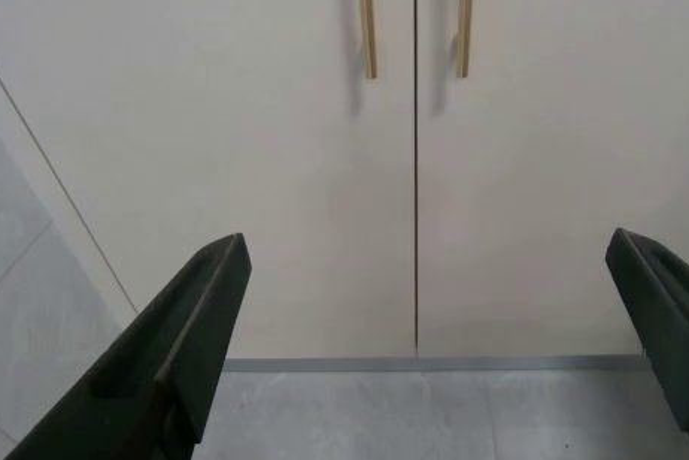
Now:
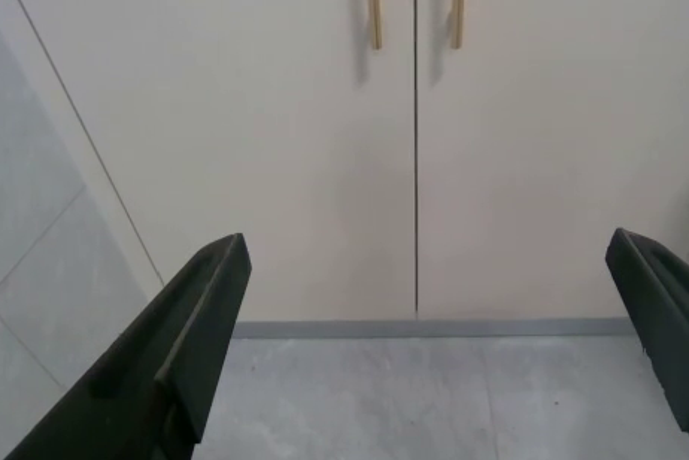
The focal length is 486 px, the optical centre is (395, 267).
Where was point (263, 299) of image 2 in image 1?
[251, 330]
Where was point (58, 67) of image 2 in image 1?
[12, 96]
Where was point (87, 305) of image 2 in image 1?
[52, 353]
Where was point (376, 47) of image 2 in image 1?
[371, 76]
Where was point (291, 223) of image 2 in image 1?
[279, 260]
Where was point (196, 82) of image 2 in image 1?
[168, 112]
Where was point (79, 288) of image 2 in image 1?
[43, 336]
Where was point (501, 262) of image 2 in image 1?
[509, 299]
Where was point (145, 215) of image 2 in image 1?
[118, 252]
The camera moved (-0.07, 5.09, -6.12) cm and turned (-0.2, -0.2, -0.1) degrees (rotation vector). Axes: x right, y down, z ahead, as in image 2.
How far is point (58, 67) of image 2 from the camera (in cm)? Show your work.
Same point in image 1: (12, 96)
Lens distortion: too large to triangulate
Depth ≈ 52.6 cm
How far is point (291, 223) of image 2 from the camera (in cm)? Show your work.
Same point in image 1: (279, 260)
Lens distortion: small
With the camera's turn undone = (279, 260) rotated by (0.2, 0.2, 0.1) degrees = (281, 258)
Disparity in y = 258 − 223 = 35 px
Pixels from centre = 258 − 267 = -9 px
Depth = (focal length × move down − pixels from centre × move ahead) / disparity = (486 × 5.09 − (-9) × (-6.12)) / 35 = (2473.74 − 55.08) / 35 = 2418.66 / 35 = 69.1 cm
